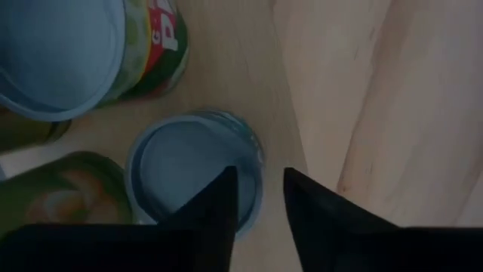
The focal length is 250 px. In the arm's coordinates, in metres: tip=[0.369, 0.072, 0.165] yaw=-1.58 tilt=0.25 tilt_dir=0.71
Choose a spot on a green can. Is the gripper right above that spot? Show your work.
Green can: pixel (69, 192)
Where the gripper would land: (269, 166)
Offset right in the image ≈ -0.088 m
Offset up in the image ≈ -0.006 m
Image right, in the arm's axes = (cos(yaw), sin(yaw)) = (cos(-1.58), sin(-1.58)) = (-0.009, -1.000)
Image up, in the arm's axes = (-sin(yaw), cos(yaw)) = (1.000, -0.009)
Move = offset right * image right + offset up * image up = -0.088 * (-0.009, -1.000) + (-0.006) * (1.000, -0.009) = (-0.005, 0.088) m
New position = tip + move = (0.369, 0.072) + (-0.005, 0.088) = (0.364, 0.160) m
Length of the move = sqrt((-0.005)^2 + 0.088^2) = 0.088 m
Lined up (within 0.02 m)? 0.088 >= 0.02, so no
